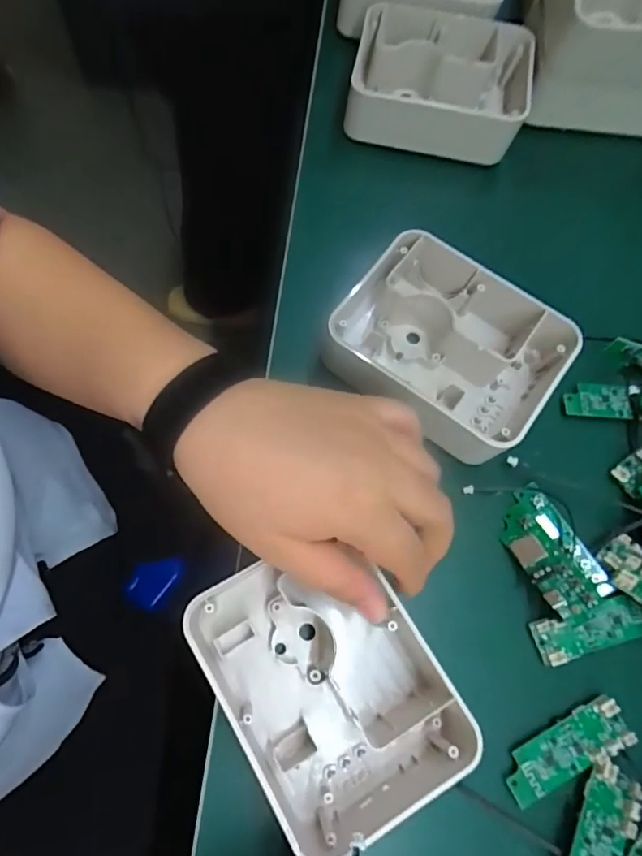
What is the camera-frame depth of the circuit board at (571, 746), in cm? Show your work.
Edge pixels: (506, 785), (623, 716)
Actual size across the line of sight ≈ 6.9 cm
Size in the image = sqrt((623 - 506)^2 + (785 - 716)^2) = 136 px
Focal length ≈ 500 px
Depth = focal length * actual size / size in the image = 500 * 6.9 / 136 = 25.4 cm
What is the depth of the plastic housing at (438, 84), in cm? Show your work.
Edge pixels: (352, 68), (531, 103)
Actual size across the line of sight ≈ 13.9 cm
Size in the image = sqrt((531 - 352)^2 + (103 - 68)^2) = 182 px
Depth = focal length * actual size / size in the image = 500 * 13.9 / 182 = 38.2 cm
